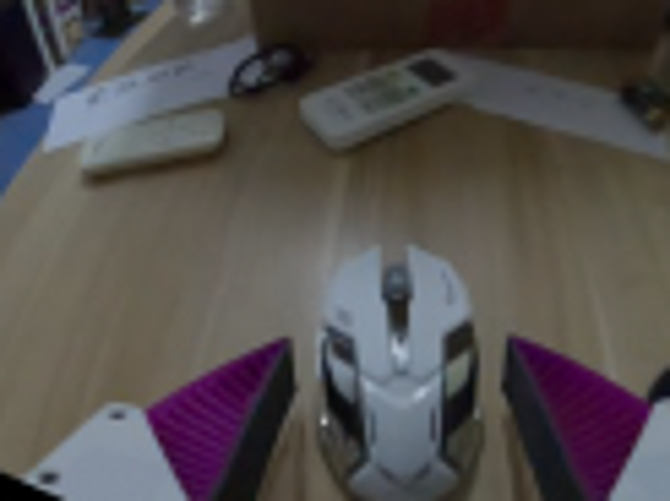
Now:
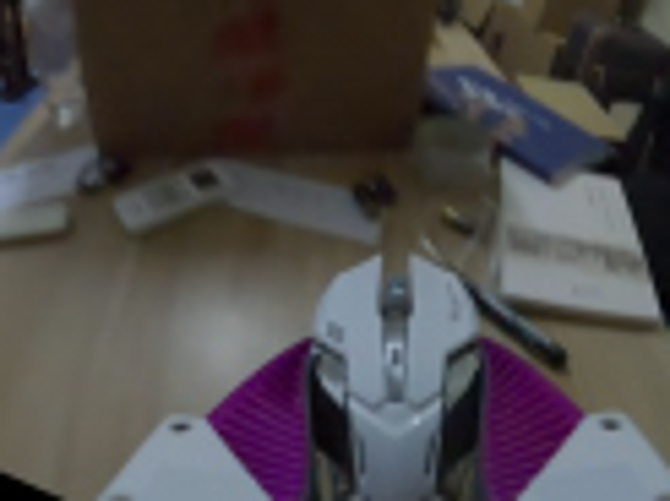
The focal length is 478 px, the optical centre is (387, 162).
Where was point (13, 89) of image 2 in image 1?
[113, 26]
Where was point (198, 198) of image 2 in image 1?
[430, 97]
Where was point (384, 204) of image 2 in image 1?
[667, 112]
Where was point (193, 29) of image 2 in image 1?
out of view
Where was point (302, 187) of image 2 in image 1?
[557, 89]
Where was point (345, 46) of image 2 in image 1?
out of view
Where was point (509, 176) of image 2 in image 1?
out of view
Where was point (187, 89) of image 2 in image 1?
out of view
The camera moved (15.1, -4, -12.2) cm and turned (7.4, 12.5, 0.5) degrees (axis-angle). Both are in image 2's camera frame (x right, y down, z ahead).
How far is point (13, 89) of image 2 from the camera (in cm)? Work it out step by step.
In image 1: (113, 26)
Lens distortion: too large to triangulate
Estimated depth ≈ 196.7 cm
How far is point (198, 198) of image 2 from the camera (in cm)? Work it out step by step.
In image 1: (430, 97)
Lens distortion: too large to triangulate
Estimated depth ≈ 46.4 cm
